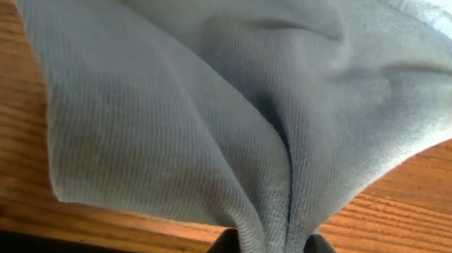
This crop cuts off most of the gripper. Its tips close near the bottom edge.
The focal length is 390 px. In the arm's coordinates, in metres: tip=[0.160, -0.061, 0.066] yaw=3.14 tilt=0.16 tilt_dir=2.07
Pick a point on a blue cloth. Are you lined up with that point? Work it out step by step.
Blue cloth: pixel (281, 39)
Spot straight below the gripper: (261, 115)
Offset right in the picture ≈ 0.008 m
Offset up in the picture ≈ 0.023 m
Picture right, in the arm's axes = (cos(yaw), sin(yaw)) = (cos(3.14), sin(3.14)) = (-1.000, 0.002)
Picture up, in the arm's axes = (-sin(yaw), cos(yaw)) = (-0.002, -1.000)
Move = offset right · picture right + offset up · picture up = 0.008 · (-1.000, 0.002) + 0.023 · (-0.002, -1.000) = (-0.008, -0.023) m
New position = tip + move = (0.160, -0.061) + (-0.008, -0.023) = (0.152, -0.084) m
Distance to move = √((-0.008)² + (-0.023)²) = 0.024 m
Lined up (within 0.02 m)? 0.024 ≥ 0.02, so no
